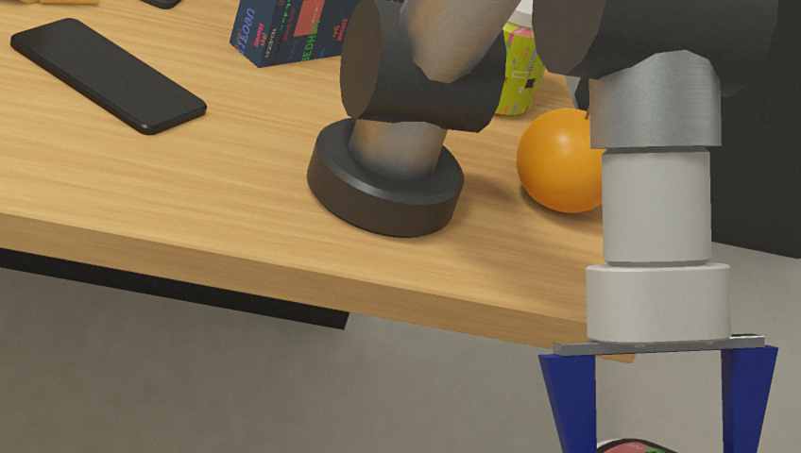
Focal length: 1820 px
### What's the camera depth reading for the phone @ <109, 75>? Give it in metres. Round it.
1.3 metres

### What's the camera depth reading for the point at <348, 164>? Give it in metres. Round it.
1.2 metres

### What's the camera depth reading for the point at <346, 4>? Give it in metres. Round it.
1.4 metres

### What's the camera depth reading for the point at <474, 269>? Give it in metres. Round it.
1.2 metres

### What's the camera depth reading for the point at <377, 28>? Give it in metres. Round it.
1.2 metres

